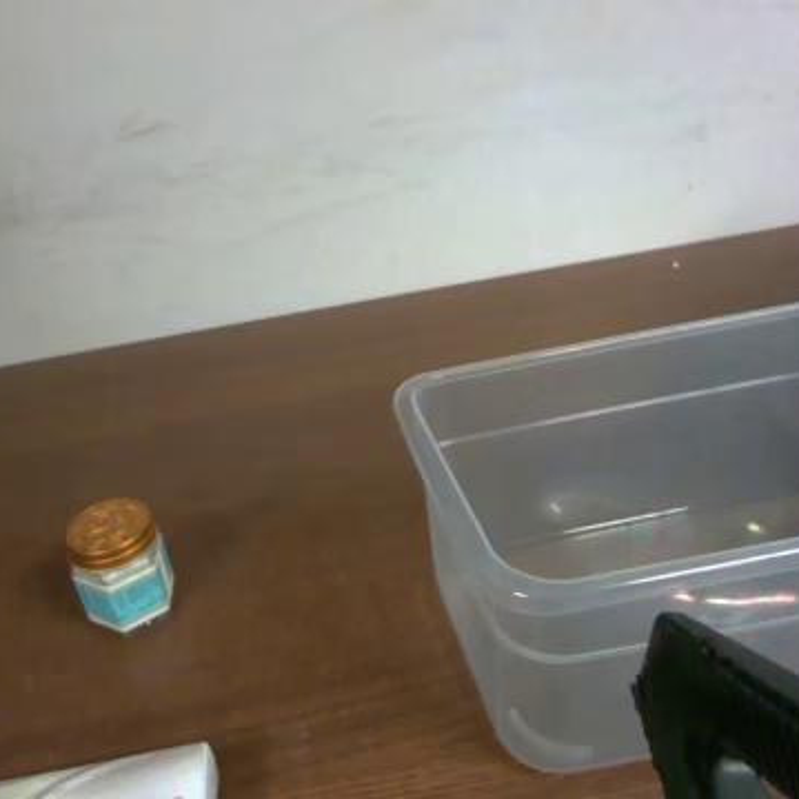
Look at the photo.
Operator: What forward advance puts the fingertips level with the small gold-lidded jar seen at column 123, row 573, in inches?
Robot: roughly 7.0 in
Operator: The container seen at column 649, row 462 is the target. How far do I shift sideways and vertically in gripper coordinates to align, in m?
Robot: 0.162 m right, 0.100 m down
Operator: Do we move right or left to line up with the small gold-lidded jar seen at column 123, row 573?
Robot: left
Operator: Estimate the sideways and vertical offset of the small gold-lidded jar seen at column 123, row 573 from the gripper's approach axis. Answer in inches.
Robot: 3.0 in left, 5.3 in down
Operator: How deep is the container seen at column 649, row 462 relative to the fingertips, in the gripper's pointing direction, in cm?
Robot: roughly 21.7 cm
